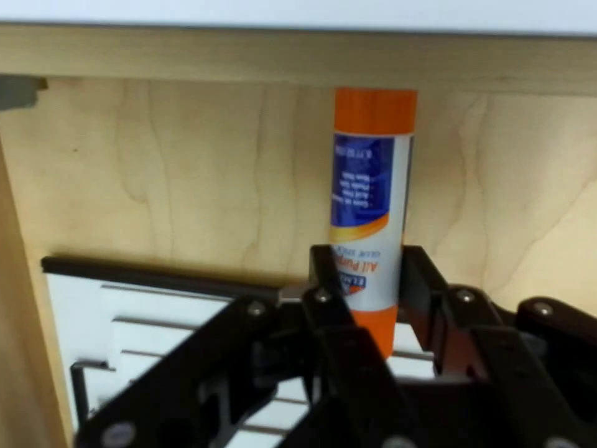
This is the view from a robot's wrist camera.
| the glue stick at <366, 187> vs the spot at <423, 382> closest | the spot at <423, 382> |
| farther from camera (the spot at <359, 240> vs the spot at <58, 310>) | the spot at <58, 310> |
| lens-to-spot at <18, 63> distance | 11.7 cm |
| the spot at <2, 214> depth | 22.0 cm |
